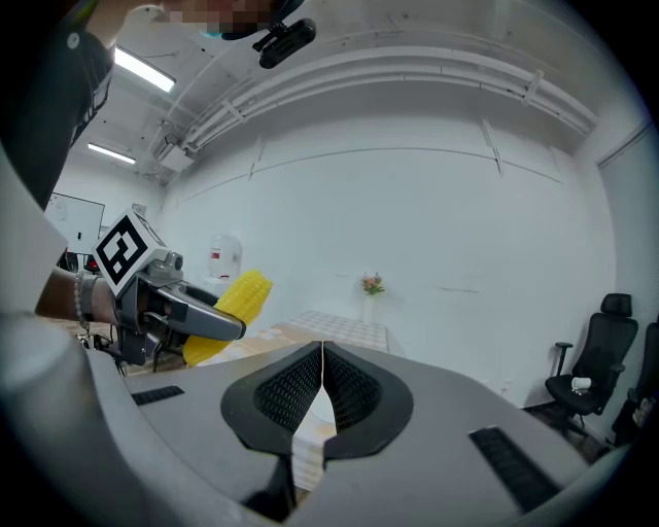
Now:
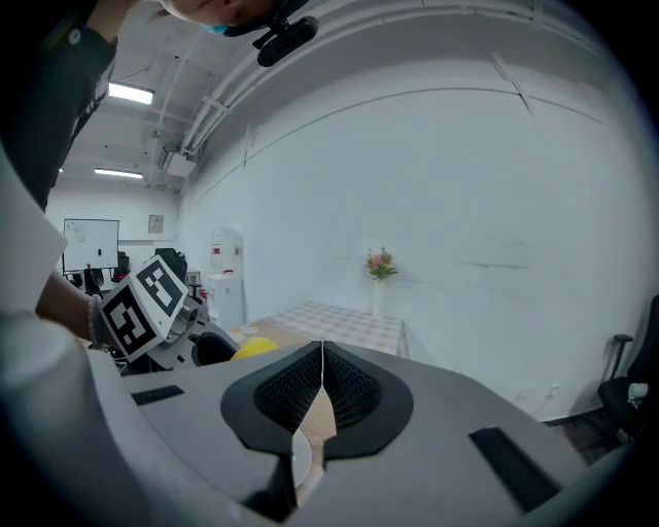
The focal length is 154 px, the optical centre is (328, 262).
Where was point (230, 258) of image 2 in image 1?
[227, 264]
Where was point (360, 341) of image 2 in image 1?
[360, 339]
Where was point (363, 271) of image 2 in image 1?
[358, 287]
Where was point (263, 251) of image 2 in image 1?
[264, 262]
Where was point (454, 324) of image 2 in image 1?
[424, 330]
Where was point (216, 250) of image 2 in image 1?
[216, 255]
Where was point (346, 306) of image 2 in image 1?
[341, 315]
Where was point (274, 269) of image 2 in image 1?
[275, 279]
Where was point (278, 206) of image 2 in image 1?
[285, 224]
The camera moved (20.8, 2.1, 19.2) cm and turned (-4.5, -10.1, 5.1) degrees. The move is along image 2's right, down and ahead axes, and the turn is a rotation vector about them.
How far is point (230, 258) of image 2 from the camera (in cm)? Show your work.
Same point in image 1: (227, 264)
Lens distortion: too large to triangulate
Depth ≈ 136.4 cm
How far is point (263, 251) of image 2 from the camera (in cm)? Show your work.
Same point in image 1: (264, 262)
Lens distortion: small
With the camera's turn undone = (264, 262) rotated by (4.5, 10.1, -5.1) degrees = (294, 254)
Shift in x = 294 - 263 = 31 px
Pixels from centre = 294 - 328 = -34 px
Depth = (focal length × move right - pixels from centre × move ahead) / shift = (154 × 20.8 - (-34) × 19.2) / 31 = (3203.2 - (-652.8)) / 31 = 3856 / 31 = 124.4 cm
